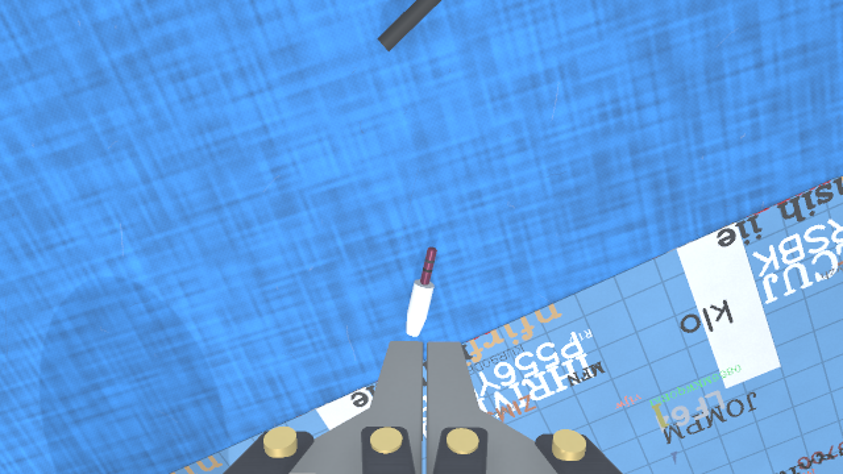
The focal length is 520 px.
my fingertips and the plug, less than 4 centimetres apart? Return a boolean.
false
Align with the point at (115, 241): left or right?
Left.
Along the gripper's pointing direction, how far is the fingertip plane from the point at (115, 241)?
Roughly 8.1 centimetres ahead of the tips.
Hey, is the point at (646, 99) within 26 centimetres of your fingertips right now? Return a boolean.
true
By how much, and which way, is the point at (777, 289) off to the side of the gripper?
Roughly 13.3 centimetres right for the point at (777, 289).
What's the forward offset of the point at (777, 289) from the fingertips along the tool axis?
Still 8.9 centimetres.
